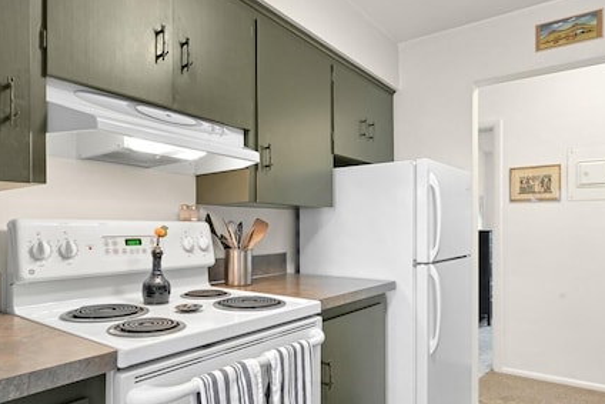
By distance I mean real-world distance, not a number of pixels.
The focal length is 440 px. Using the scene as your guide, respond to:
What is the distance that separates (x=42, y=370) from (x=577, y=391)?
370cm

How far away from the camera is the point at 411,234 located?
2081mm

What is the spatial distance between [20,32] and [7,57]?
3.3 inches

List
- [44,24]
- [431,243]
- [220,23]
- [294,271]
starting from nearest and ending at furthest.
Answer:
[44,24] < [220,23] < [431,243] < [294,271]

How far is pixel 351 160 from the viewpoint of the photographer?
2647 millimetres

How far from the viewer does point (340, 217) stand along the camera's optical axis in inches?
92.0

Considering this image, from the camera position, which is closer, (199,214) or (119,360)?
(119,360)

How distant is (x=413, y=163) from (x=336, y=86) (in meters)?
0.66

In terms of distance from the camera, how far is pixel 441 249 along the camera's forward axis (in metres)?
2.22

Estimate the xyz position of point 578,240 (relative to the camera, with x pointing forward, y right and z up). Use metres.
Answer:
(3.45, 2.11, -0.30)

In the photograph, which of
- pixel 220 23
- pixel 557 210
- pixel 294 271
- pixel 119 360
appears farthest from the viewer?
pixel 557 210

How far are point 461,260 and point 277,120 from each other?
1313 millimetres

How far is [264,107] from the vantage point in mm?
1951

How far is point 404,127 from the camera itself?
302 centimetres

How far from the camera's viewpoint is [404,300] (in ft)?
6.87

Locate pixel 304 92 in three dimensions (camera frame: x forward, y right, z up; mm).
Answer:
(2201, 7, 535)

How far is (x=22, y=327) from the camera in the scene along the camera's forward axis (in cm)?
111

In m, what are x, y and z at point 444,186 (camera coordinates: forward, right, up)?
(2.25, 0.71, 0.07)

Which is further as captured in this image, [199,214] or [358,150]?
[358,150]

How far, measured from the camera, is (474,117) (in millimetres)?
2771

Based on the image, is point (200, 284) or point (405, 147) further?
point (405, 147)

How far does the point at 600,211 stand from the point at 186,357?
3.43m

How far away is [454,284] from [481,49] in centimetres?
143
